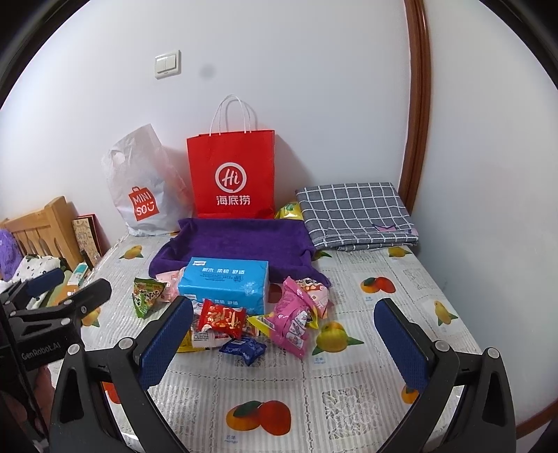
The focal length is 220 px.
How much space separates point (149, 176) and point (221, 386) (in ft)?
1.66

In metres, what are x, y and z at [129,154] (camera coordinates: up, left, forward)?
(0.208, 0.388, 0.408)

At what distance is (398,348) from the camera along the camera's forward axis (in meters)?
0.08

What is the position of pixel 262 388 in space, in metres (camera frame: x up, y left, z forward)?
(-0.205, 0.028, 0.239)

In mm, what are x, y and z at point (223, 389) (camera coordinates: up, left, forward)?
(-208, 82, 233)

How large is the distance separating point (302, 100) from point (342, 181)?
291 mm

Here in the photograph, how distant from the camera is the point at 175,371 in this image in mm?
243

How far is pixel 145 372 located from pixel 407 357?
4.02 inches

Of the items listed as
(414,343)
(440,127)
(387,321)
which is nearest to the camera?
(414,343)

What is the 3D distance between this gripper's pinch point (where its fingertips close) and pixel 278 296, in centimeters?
27.9

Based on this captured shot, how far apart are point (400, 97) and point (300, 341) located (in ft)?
2.43

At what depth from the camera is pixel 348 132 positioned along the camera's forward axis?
0.59 meters

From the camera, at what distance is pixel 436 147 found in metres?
0.50

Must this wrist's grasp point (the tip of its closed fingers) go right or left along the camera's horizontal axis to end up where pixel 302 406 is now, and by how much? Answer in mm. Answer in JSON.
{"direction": "right", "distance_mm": 24}

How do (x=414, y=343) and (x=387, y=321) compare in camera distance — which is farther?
(x=387, y=321)

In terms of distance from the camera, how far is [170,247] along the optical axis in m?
0.46

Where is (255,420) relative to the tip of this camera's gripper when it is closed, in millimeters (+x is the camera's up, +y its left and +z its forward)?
(-195, 36, 67)

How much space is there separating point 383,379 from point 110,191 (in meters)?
0.80

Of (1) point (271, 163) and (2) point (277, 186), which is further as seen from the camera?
(2) point (277, 186)

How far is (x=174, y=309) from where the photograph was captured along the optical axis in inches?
3.53

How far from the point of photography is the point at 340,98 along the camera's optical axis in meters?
0.53

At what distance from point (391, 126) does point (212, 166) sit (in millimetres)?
569

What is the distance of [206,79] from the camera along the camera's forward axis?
0.47 meters

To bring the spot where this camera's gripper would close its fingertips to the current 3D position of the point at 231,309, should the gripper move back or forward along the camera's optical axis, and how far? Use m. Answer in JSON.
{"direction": "forward", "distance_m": 0.180}

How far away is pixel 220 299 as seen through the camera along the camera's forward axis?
34.1 centimetres

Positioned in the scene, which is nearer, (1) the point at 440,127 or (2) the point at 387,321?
(2) the point at 387,321

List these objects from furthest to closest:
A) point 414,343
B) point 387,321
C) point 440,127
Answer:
point 440,127, point 387,321, point 414,343
